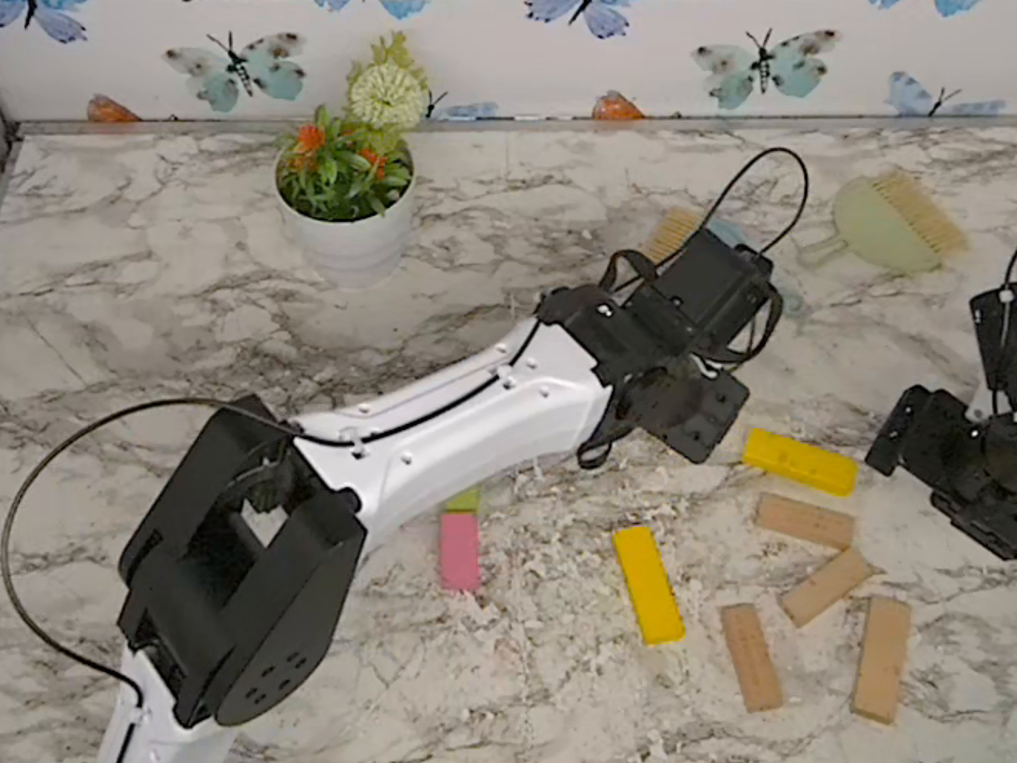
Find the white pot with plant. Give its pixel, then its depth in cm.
(345, 171), 97.6 cm
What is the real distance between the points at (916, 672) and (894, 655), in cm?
1.9
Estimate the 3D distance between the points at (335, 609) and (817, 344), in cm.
66.2
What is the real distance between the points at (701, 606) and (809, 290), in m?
0.338
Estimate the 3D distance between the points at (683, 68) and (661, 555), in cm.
52.8
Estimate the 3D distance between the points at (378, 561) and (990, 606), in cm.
48.4
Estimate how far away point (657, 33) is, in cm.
119.0
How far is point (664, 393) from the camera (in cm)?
67.1
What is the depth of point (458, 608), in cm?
90.6
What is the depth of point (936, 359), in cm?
105.7
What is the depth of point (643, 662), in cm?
88.1
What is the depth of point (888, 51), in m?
1.192
